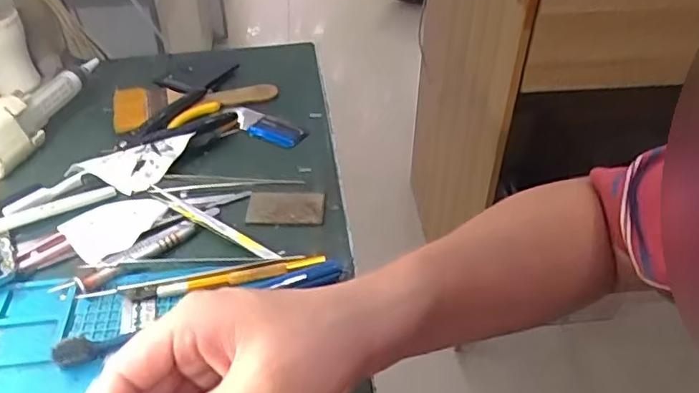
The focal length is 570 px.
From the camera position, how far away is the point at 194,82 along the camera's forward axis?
1.997 feet

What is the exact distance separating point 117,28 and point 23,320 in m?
1.032

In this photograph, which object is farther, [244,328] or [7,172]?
[7,172]

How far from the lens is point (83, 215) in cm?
42.1

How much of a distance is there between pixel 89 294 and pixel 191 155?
172mm

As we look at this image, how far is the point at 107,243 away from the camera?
41.0 cm

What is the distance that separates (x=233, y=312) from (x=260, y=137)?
307mm

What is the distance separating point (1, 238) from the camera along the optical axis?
0.412m

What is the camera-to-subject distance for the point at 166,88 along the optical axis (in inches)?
22.78

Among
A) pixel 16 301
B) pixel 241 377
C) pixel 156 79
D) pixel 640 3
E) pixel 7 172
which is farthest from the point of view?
pixel 640 3

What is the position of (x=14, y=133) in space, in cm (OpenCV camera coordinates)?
(-29.8, -5.6, 47.7)

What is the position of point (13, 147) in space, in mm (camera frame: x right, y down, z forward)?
(-300, -44, 477)

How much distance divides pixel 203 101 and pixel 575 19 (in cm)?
51.8

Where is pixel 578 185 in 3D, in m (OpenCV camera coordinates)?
(0.152, -0.007, 0.404)

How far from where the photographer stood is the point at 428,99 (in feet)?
4.460

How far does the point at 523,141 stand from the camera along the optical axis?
1.612m

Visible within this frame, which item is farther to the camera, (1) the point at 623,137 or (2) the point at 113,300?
(1) the point at 623,137

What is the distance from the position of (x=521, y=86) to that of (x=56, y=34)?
24.46 inches

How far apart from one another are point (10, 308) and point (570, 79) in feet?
2.517

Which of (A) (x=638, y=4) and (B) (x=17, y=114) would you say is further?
(A) (x=638, y=4)

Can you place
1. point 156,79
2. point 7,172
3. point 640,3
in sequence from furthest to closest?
1. point 640,3
2. point 156,79
3. point 7,172

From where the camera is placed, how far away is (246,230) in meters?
0.431

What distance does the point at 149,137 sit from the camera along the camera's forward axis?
19.43 inches
